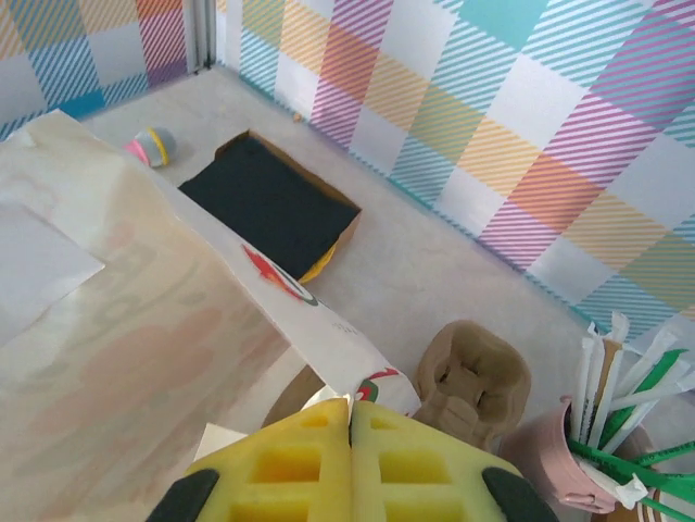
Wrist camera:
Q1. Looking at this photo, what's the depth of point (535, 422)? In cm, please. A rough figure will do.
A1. 44

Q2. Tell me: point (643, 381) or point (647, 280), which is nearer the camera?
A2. point (643, 381)

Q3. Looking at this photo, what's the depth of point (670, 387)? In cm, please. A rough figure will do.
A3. 36

